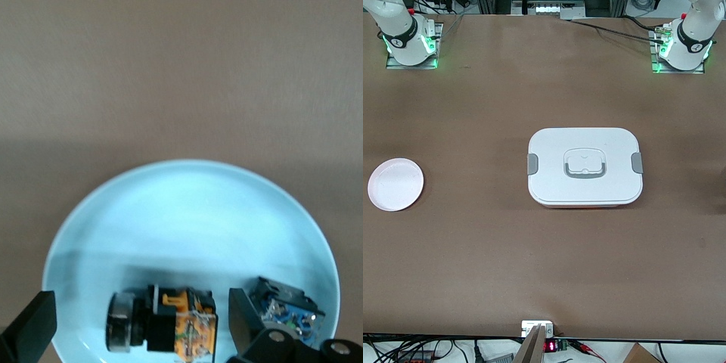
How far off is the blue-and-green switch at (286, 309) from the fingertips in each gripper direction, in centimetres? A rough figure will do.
Right by 8 centimeters, down by 1 centimeter and forward by 0 centimeters.

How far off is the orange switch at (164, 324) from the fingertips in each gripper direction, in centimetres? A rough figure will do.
Right by 1 centimeter, down by 2 centimeters and forward by 1 centimeter.

